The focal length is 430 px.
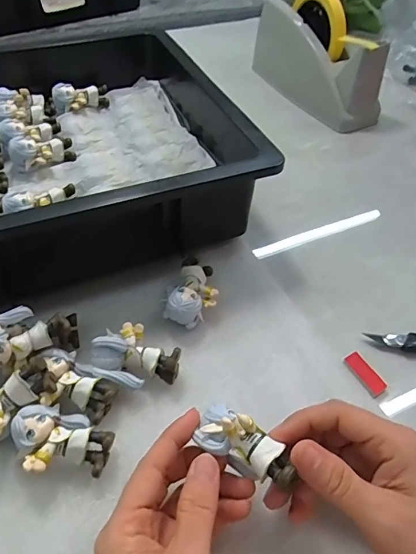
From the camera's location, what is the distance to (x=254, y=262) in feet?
1.271

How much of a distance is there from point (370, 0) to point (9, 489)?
0.827 metres

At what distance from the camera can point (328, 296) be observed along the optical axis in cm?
37.5

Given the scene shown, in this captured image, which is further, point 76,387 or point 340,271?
point 340,271

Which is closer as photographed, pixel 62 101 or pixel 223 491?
pixel 223 491

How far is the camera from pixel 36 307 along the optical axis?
1.144 feet

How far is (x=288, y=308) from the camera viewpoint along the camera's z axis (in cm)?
36.2

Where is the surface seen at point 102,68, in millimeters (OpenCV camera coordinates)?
(-133, -262, 530)

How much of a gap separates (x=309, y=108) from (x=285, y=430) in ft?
1.573

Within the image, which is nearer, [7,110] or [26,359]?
[26,359]

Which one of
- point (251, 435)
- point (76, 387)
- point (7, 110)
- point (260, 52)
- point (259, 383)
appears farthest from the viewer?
point (260, 52)

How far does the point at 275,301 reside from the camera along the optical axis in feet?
1.196

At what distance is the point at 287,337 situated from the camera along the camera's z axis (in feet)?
1.127

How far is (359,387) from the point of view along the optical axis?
317mm

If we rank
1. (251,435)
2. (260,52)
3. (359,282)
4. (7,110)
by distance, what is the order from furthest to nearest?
(260,52) → (7,110) → (359,282) → (251,435)

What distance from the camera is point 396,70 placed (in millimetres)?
635

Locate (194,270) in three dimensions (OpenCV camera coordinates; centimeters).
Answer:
(-1.1, -0.5, 35.8)

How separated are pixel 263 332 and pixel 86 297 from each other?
0.494ft

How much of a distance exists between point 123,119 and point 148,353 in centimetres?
30.5

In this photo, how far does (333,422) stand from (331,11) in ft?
1.633

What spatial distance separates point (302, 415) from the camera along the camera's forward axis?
0.245 metres

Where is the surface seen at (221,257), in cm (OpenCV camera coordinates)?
(1.3, -1.8, 38.9)

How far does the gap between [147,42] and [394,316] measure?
414 mm
